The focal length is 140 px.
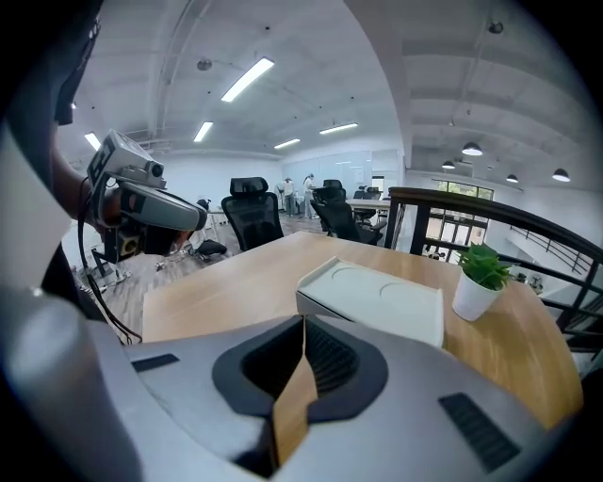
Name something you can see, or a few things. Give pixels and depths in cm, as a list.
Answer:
- box [372,296]: 23.4 cm

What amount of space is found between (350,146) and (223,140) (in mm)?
4692

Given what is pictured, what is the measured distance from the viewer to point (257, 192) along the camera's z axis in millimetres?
1270

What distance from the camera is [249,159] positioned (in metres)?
5.24

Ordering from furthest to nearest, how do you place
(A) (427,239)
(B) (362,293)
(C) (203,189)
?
(C) (203,189), (A) (427,239), (B) (362,293)

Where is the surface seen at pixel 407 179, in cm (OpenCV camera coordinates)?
(382.8, -247.1, 426.0)

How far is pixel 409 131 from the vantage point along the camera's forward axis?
189.7 centimetres

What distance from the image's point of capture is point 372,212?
3146 mm

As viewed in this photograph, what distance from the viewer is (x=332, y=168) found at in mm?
4856

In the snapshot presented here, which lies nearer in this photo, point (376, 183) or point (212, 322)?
point (212, 322)

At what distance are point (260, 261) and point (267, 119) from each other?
16.952ft

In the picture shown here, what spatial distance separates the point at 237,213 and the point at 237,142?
5547 millimetres

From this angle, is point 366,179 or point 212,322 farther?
point 366,179

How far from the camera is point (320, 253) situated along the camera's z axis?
58.0 cm

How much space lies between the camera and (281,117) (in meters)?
3.51

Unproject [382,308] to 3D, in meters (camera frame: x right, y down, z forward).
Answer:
(0.129, 0.102, 0.205)

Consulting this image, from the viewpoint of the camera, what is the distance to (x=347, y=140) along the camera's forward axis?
4179mm

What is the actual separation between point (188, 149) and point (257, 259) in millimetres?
5885
